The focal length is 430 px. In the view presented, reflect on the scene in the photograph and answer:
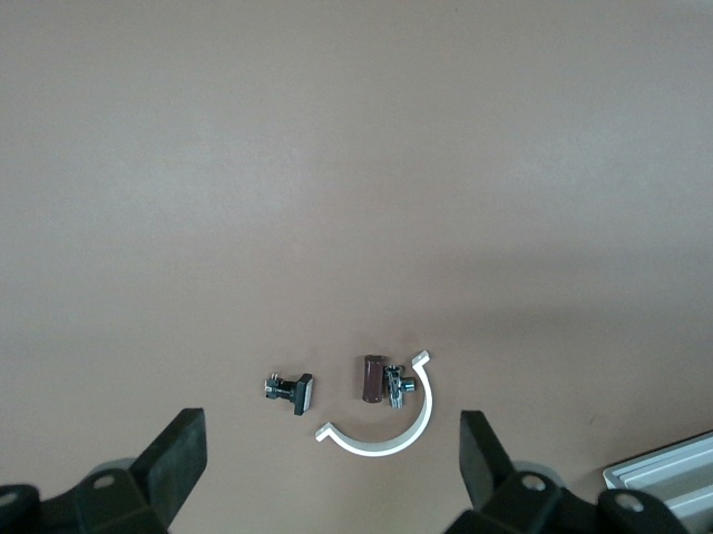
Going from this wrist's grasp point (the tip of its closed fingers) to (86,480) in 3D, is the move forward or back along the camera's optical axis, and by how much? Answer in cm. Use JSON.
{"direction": "back", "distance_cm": 5.9}

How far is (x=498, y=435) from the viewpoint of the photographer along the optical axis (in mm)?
632

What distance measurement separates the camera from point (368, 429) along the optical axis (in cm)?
62.9

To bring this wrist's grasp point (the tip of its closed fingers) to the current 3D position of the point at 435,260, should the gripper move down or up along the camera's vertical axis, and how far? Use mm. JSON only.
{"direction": "up", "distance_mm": 77}

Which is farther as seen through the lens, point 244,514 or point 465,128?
point 244,514

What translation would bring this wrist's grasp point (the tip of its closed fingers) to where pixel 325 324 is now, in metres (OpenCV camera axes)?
(-0.038, 0.012, 0.444)

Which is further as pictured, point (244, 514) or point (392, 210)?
point (244, 514)

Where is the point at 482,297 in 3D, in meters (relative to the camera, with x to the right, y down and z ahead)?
(0.172, 0.036, 0.605)

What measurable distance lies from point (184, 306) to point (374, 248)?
0.28 metres

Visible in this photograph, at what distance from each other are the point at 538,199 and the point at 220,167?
435mm

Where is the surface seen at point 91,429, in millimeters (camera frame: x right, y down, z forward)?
(-393, 232, 627)

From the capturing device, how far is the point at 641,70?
566 mm

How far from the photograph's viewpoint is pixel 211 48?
22.03 inches

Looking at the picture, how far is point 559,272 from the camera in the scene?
60.1 centimetres

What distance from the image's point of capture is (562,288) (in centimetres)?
60.4

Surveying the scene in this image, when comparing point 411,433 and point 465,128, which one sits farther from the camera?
point 411,433

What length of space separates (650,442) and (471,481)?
0.67 metres

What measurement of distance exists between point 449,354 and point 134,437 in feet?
1.56

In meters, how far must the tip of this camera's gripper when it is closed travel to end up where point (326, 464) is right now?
0.52

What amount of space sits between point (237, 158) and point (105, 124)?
7.15 inches

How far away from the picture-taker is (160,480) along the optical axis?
0.12 metres

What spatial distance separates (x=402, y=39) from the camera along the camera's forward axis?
560 millimetres

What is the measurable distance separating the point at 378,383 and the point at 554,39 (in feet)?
1.69

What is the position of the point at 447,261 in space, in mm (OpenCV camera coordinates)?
(121, -14, 598)

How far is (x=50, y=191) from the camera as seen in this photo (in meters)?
0.58
